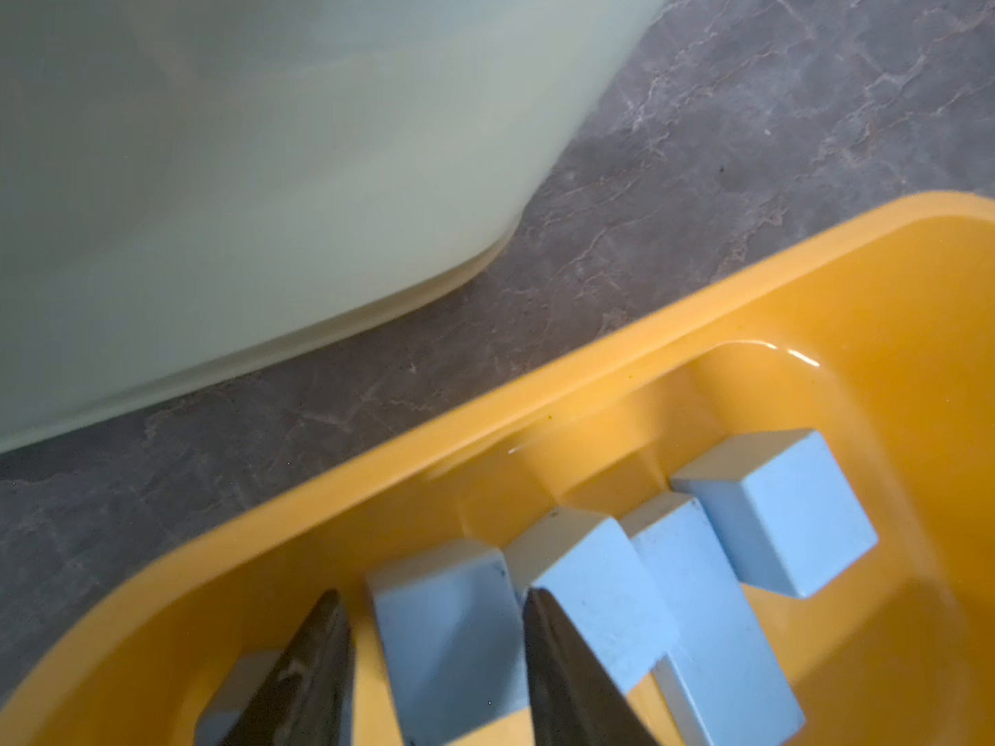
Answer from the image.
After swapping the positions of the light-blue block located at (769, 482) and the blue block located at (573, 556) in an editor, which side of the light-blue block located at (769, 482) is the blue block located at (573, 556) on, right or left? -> right
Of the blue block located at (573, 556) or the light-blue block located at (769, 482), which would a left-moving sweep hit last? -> the blue block
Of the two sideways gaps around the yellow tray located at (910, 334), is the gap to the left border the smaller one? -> no
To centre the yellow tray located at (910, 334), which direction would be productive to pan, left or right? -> right
